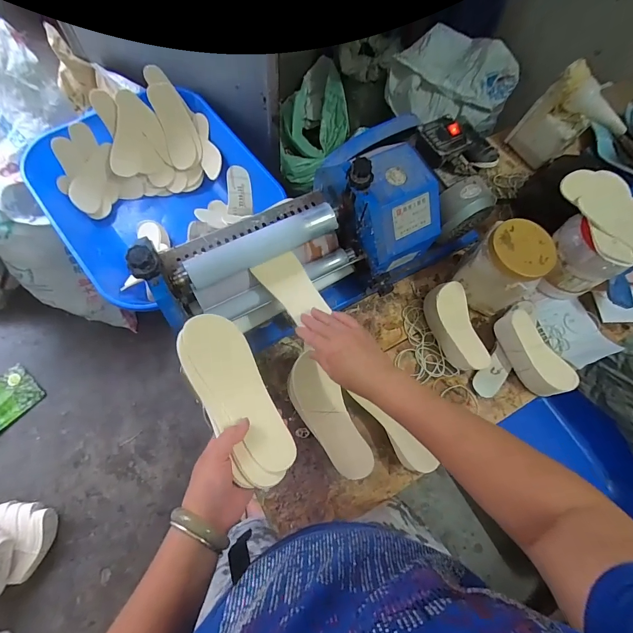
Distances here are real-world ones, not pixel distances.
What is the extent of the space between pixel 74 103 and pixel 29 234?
467mm

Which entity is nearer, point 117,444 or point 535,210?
point 535,210

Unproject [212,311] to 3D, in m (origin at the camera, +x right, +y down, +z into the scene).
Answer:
(-0.178, -0.009, 0.601)

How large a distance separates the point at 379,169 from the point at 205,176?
704 millimetres

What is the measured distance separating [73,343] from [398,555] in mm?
1519

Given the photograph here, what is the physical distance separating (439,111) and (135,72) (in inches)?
41.84

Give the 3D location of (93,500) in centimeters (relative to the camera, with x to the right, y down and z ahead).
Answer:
(-77.0, 63.4, 121.5)

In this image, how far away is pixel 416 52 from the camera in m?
1.338

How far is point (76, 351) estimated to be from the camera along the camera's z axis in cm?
140.7

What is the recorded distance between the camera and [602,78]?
1.135m

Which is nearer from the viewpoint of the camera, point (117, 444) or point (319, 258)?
point (319, 258)

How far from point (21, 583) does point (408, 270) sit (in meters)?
1.497

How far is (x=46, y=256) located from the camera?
1121 mm

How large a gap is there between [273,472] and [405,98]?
1403 mm

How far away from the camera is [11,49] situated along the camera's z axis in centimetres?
95.3

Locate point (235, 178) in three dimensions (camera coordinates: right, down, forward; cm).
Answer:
(-20.6, -35.1, 89.3)

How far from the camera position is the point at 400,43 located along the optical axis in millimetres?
1477

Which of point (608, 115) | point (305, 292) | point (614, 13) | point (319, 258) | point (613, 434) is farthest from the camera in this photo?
point (613, 434)

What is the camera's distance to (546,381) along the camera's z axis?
0.666 metres

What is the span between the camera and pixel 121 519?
47.05 inches

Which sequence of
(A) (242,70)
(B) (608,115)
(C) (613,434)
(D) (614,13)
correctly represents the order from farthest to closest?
(C) (613,434), (D) (614,13), (A) (242,70), (B) (608,115)

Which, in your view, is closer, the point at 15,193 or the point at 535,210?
the point at 535,210

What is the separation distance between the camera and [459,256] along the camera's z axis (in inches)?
32.04
